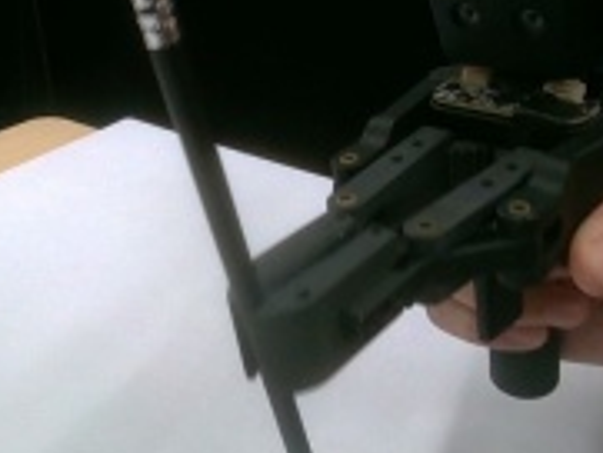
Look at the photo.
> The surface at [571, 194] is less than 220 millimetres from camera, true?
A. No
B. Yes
B
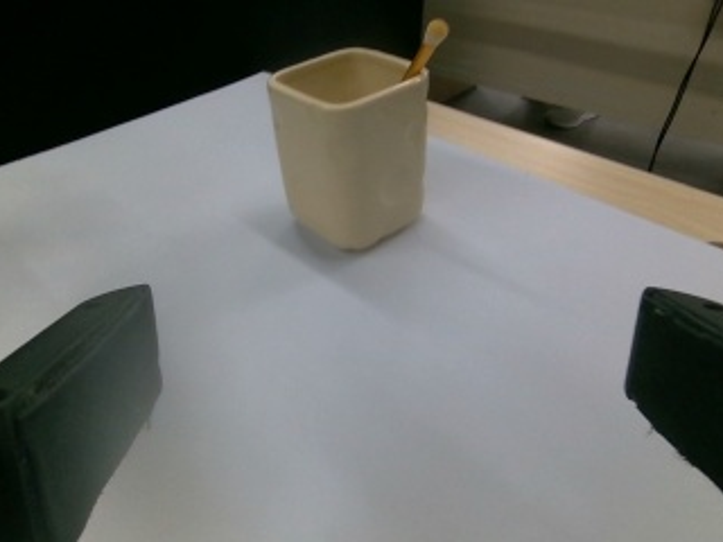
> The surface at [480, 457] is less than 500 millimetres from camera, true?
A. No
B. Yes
B
